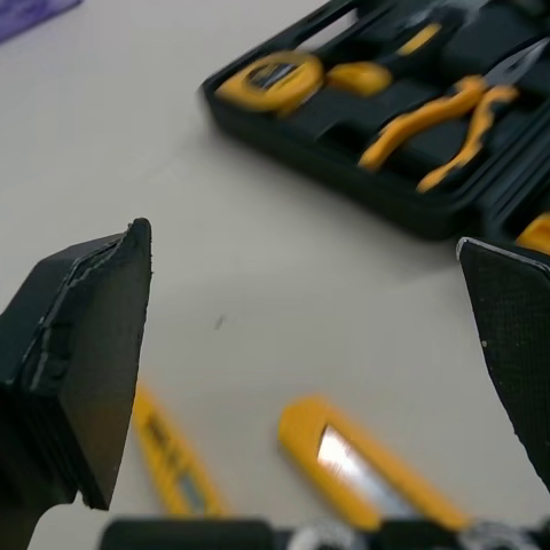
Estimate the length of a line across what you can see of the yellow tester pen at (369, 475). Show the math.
Actual span ≈ 3.1 cm
Edges: (341, 512), (389, 451)
Span in pixels = √((389 − 341)² + (512 − 451)²) = 78 px
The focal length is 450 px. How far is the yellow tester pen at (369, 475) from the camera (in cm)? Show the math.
Distance from the camera = focal length × actual span ÷ span in pixels = 450 × 3.1 ÷ 78 = 17.9 cm
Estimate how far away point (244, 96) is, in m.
0.293
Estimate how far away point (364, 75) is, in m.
0.288
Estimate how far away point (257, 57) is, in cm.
31.8
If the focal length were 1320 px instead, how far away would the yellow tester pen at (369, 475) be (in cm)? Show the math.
Distance from the camera = focal length × actual span ÷ span in pixels = 1320 × 3.1 ÷ 78 = 52.5 cm
